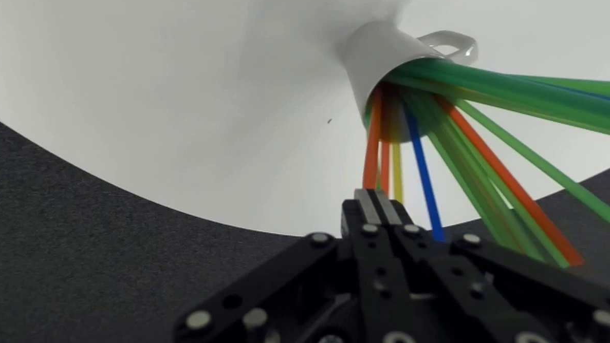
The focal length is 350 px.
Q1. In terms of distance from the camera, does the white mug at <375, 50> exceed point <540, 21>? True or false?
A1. False

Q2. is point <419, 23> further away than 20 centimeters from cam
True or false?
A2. True

